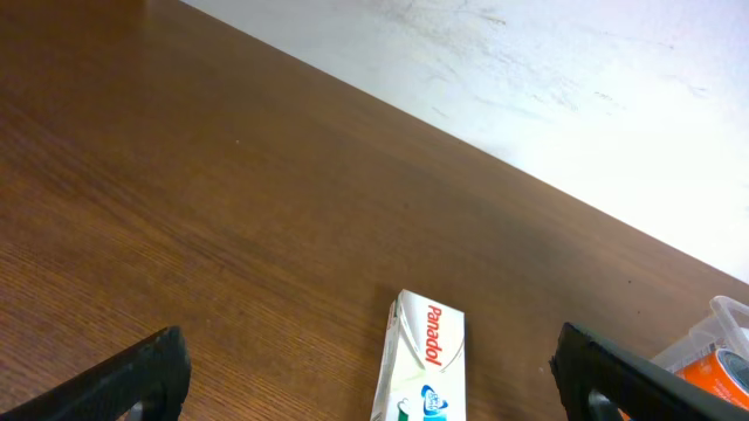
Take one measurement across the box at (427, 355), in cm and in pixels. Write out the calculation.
Actual span ≈ 5.4 cm
Opposite edges: (383, 355), (464, 355)
Span in the image = 464 - 383 = 81 px
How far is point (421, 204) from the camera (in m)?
0.427
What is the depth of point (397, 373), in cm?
22.8
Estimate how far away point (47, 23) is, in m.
0.427
